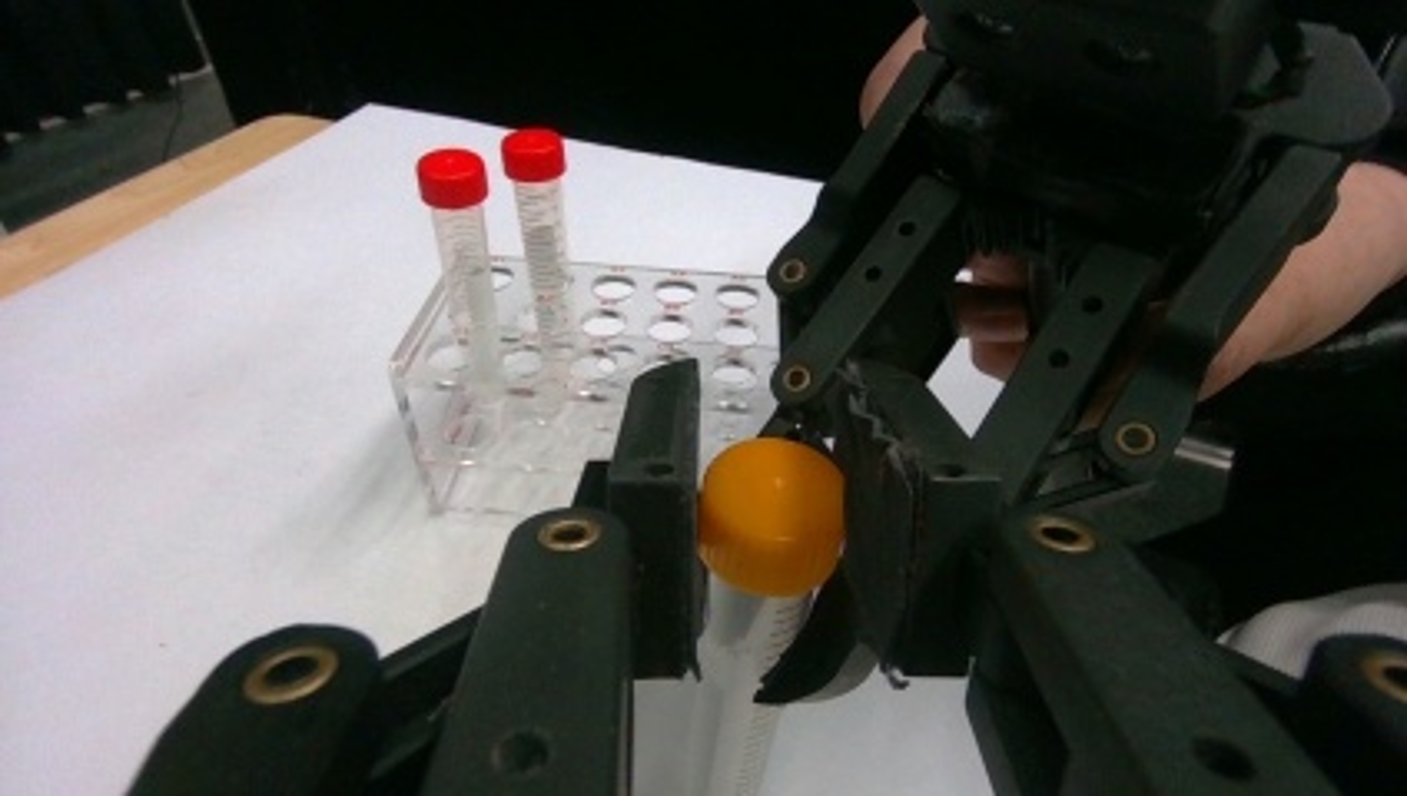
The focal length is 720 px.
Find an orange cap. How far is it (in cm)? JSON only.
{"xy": [774, 485], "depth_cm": 9.0}
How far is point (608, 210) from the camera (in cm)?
46.8
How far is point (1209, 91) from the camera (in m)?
0.102
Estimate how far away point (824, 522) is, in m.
0.091
